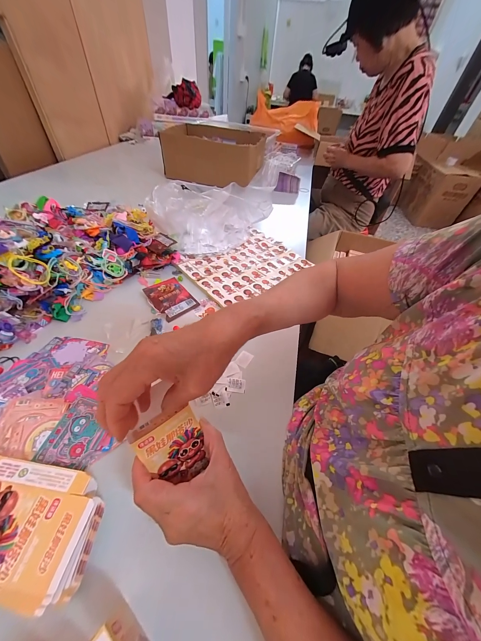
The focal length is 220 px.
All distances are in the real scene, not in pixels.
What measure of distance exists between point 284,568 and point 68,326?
0.469m

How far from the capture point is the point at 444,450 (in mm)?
148

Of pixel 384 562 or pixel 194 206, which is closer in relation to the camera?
pixel 384 562

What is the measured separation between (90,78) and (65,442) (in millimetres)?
1503

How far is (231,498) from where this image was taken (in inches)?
8.78

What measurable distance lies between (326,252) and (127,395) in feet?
2.780

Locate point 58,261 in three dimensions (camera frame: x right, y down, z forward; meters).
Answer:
(-0.357, -0.115, 0.441)

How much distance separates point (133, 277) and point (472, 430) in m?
0.572

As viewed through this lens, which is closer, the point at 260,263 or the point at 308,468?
the point at 308,468

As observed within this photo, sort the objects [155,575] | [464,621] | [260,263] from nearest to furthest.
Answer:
[464,621] < [155,575] < [260,263]

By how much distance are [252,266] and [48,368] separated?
1.484 feet

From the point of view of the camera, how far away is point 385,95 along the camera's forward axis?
809mm

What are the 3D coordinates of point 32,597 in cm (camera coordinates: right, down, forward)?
(-16.8, 22.5, 18.2)

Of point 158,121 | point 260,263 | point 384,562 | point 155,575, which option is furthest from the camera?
point 158,121

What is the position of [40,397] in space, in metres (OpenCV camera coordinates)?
(-0.281, 0.108, 0.315)

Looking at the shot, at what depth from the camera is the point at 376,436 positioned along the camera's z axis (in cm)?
20.3

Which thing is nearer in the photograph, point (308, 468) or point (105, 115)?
point (308, 468)

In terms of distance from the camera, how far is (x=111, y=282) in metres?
0.483

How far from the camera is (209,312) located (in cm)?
47.4

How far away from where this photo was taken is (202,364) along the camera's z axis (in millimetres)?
188

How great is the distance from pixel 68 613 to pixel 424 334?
1.326 feet

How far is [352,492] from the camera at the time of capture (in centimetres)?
19.7

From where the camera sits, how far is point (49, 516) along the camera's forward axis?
0.700 feet
